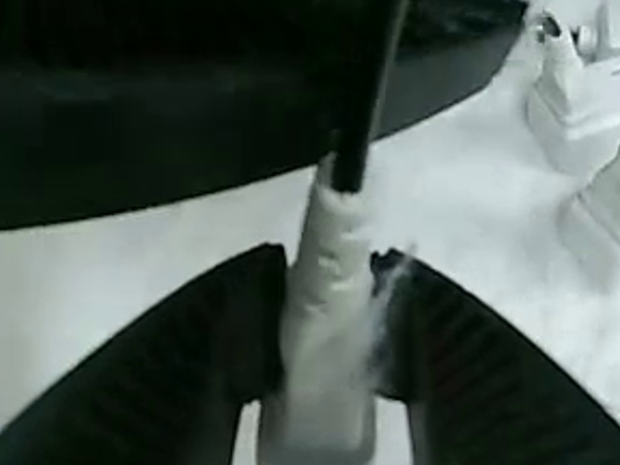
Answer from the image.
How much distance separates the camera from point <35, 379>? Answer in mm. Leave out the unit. 282
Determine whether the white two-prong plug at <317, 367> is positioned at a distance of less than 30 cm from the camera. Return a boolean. True
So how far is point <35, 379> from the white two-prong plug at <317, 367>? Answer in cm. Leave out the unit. 17.7
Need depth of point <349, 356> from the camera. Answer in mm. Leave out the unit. 124
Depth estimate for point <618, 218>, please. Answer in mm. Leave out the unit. 298
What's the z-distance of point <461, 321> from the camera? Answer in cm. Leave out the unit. 11.7
